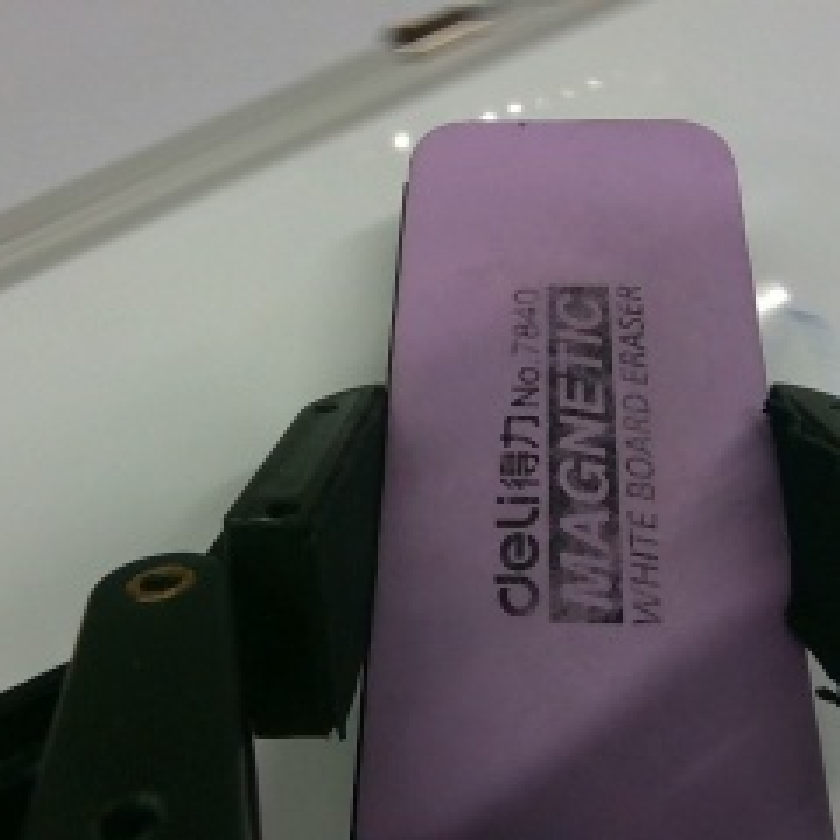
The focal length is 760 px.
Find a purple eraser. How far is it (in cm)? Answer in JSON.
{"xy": [589, 698], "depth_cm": 7.8}
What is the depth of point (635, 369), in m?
0.091
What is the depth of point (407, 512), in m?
0.085
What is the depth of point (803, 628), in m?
0.080
